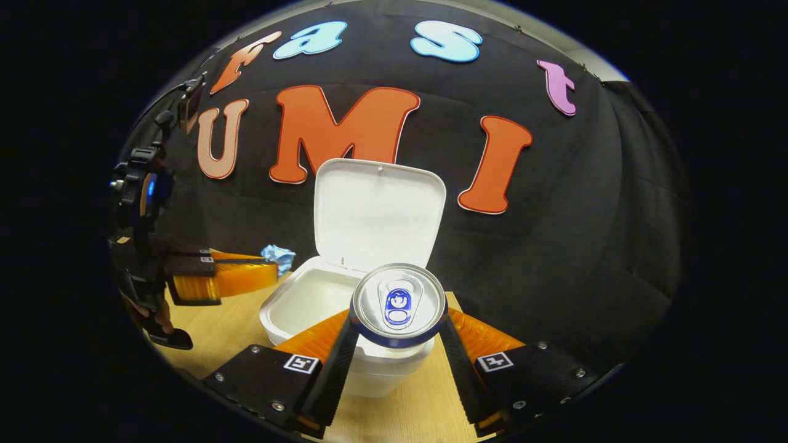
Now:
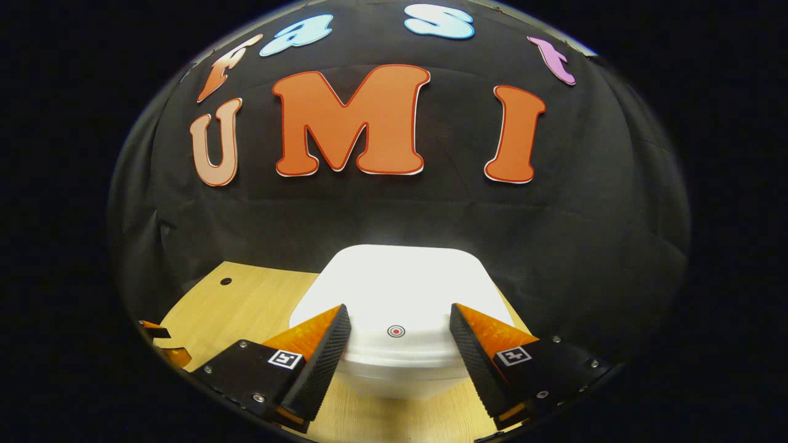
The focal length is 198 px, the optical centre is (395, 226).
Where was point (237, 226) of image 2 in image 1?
[227, 219]
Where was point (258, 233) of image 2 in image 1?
[244, 228]
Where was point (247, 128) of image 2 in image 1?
[250, 130]
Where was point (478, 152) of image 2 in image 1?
[455, 180]
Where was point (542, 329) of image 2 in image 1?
hidden
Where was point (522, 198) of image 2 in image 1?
[493, 228]
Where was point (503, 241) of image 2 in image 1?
[470, 265]
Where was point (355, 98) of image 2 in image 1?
[347, 118]
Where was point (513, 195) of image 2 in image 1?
[485, 224]
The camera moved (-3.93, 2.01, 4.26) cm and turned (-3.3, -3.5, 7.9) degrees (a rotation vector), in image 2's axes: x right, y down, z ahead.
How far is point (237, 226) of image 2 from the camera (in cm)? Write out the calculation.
In image 1: (227, 219)
Lens distortion: too large to triangulate
Depth ≈ 51.4 cm
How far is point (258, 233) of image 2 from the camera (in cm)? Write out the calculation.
In image 1: (244, 228)
Lens distortion: too large to triangulate
Depth ≈ 53.3 cm
